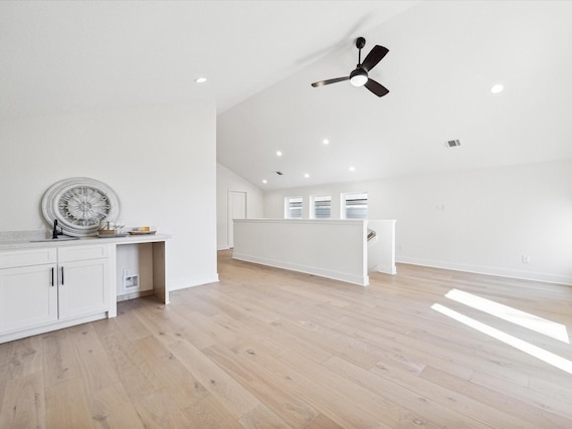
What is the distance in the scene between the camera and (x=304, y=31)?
284cm

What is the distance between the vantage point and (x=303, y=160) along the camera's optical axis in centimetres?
698

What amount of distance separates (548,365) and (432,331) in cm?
81

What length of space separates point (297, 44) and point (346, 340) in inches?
124

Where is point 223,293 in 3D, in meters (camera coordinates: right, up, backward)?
(-0.85, -1.10, -3.85)

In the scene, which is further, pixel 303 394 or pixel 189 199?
pixel 189 199

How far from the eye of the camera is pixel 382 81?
3.98 metres

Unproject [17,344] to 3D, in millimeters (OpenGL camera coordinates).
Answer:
(-2280, -1106, -2442)

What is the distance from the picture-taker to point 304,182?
8.33 meters

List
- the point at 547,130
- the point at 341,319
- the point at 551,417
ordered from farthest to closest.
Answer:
the point at 547,130, the point at 341,319, the point at 551,417

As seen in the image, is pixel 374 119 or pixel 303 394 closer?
pixel 303 394

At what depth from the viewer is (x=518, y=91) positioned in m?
3.44

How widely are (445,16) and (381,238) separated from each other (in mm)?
3447

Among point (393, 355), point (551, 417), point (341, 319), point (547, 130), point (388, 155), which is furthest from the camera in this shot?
point (388, 155)

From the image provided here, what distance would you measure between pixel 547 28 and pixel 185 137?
14.7ft

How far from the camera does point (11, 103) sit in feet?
8.55

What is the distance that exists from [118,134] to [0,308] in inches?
86.7

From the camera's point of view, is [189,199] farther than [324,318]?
Yes

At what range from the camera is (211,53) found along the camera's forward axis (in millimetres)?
2747

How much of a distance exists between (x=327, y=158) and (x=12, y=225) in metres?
5.43

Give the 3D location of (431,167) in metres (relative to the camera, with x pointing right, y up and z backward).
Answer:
(3.05, 0.98, -5.58)

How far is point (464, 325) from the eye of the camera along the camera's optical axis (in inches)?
104

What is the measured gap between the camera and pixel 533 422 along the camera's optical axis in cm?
138
